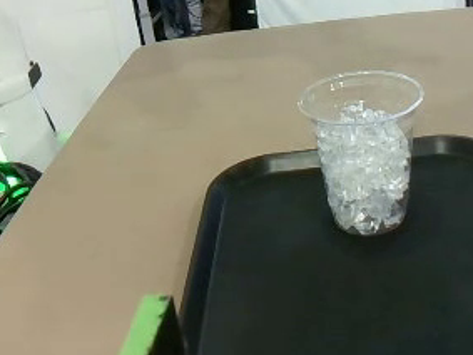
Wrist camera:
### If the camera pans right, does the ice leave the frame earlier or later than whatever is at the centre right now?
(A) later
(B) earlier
A

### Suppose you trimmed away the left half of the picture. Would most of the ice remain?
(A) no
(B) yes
B

